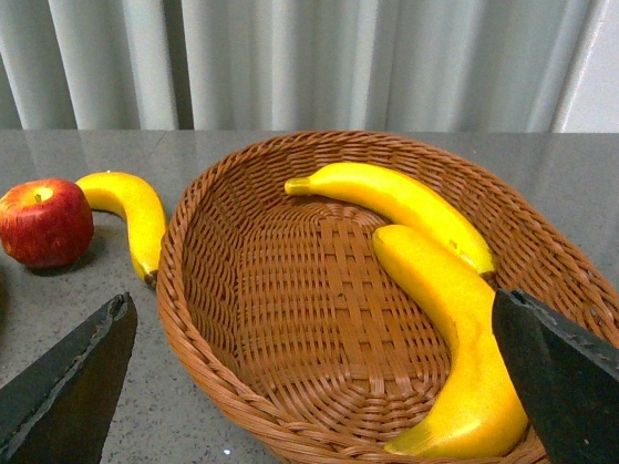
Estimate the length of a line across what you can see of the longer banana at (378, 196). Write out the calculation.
Real span ≈ 15.7 cm
Edges: (316, 171), (485, 241)
Apparent span = sqrt((485 - 316)^2 + (241 - 171)^2) = 183 px
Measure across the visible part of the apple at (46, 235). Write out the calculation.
Real span ≈ 7.1 cm
Edges: (37, 181), (52, 267)
Apparent span = sqrt((52 - 37)^2 + (267 - 181)^2) = 87 px
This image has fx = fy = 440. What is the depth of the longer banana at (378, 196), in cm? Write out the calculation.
Depth = focal length * real span / apparent span = 440 * 15.7 / 183 = 37.7 cm
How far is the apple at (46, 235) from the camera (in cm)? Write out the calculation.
Depth = focal length * real span / apparent span = 440 * 7.1 / 87 = 35.9 cm
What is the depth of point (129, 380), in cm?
26.6
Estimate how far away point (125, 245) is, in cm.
38.9
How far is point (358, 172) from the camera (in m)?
0.404
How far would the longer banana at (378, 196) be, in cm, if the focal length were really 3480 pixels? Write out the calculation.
Depth = focal length * real span / apparent span = 3480 * 15.7 / 183 = 298.6 cm
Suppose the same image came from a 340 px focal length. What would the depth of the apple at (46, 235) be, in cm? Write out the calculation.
Depth = focal length * real span / apparent span = 340 * 7.1 / 87 = 27.7 cm
